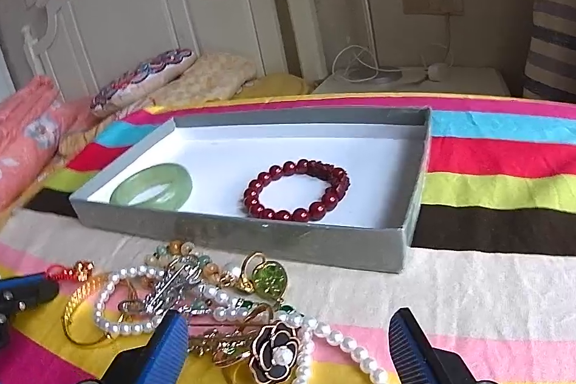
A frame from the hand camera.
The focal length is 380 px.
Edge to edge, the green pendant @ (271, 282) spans 2 centimetres.
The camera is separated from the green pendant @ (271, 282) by 21 centimetres.
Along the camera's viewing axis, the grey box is 21 centimetres out.
